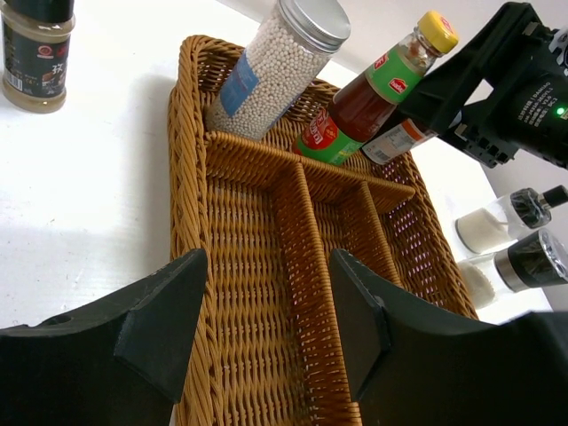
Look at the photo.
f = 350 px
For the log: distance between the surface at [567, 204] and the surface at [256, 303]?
700 millimeters
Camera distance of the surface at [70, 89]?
289 millimeters
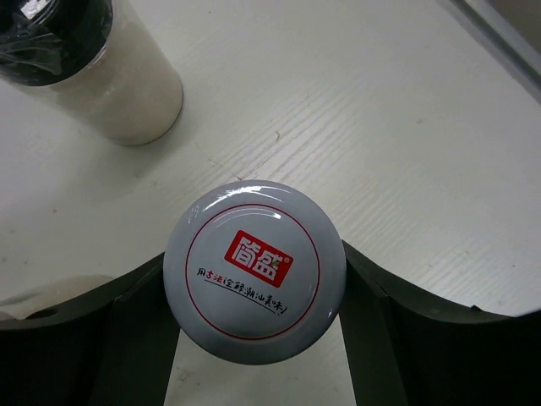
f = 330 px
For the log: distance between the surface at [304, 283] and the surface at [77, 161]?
192 millimeters
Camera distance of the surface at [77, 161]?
221 millimeters
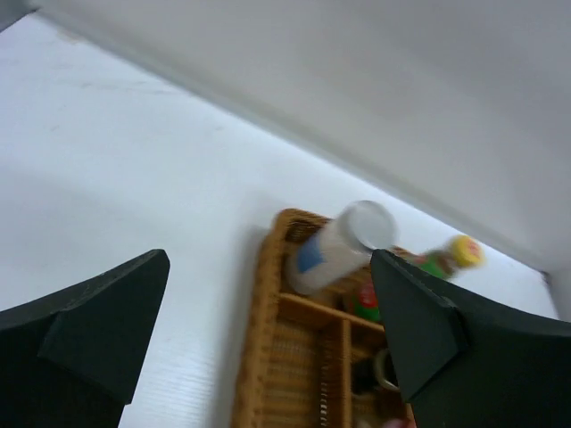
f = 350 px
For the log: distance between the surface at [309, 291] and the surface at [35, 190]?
327 millimeters
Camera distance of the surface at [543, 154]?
572 millimeters
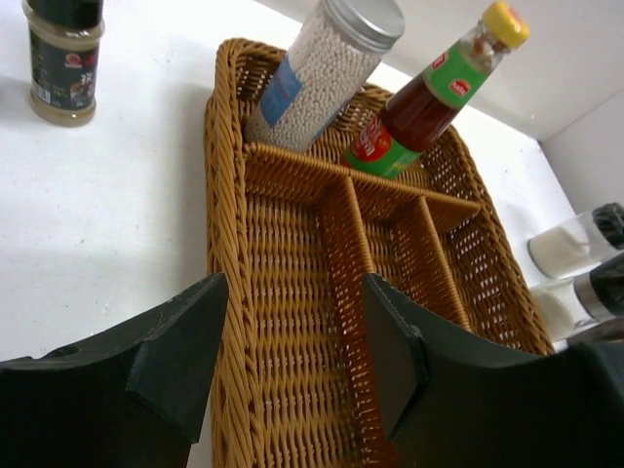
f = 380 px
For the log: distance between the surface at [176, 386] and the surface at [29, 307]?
165 millimeters
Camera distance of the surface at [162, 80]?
337 millimeters
